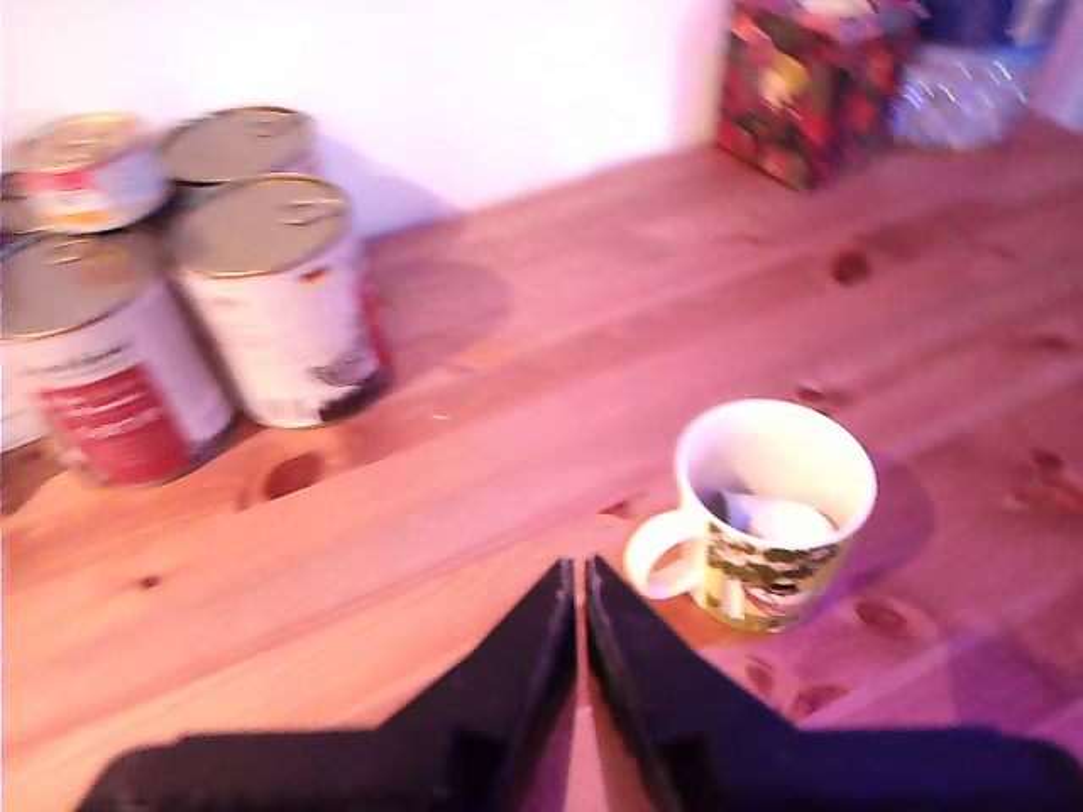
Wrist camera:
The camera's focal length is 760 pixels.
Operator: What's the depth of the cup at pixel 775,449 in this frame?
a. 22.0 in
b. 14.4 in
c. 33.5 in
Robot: b
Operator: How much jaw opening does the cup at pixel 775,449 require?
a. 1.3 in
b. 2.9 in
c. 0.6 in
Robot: b
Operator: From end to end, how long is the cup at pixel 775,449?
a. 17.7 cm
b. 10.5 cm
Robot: b
